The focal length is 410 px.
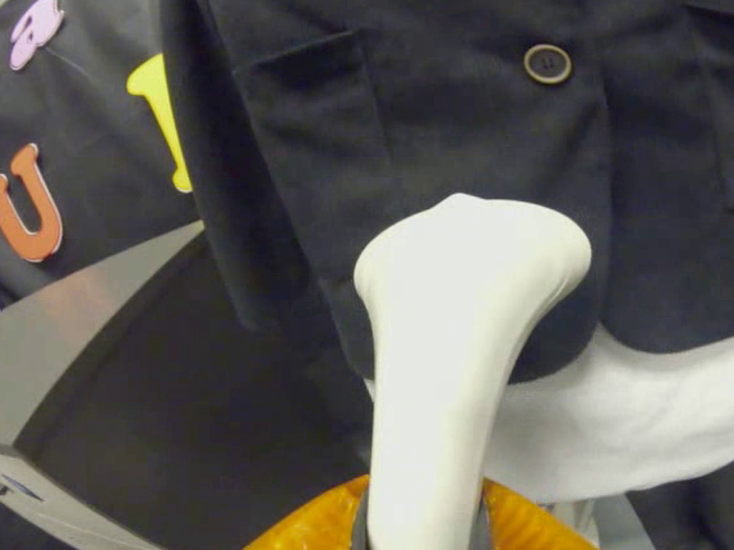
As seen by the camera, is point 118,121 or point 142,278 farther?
point 118,121

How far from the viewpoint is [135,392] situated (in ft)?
0.823

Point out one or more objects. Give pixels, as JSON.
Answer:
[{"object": "garment steamer", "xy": [446, 361]}, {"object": "dark jacket", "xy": [414, 93]}]

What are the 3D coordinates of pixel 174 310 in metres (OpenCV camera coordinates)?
(-0.166, 0.030, 0.324)

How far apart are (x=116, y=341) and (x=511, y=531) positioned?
275 millimetres

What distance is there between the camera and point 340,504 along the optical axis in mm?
111

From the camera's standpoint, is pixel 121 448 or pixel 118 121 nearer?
pixel 121 448

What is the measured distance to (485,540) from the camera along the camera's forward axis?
8.4 centimetres

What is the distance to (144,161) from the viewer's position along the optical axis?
695 mm

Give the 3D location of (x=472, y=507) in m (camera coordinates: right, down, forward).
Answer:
(0.029, 0.078, 0.100)

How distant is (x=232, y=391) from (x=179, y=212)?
0.531 m

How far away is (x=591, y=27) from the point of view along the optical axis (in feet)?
0.522

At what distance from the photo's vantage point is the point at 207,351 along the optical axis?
0.348 meters

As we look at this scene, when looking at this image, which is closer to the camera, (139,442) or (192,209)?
(139,442)

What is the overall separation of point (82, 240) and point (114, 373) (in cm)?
79.5

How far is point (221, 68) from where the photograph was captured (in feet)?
0.808

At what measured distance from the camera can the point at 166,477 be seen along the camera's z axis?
0.784 feet

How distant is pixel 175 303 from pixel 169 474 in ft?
0.529
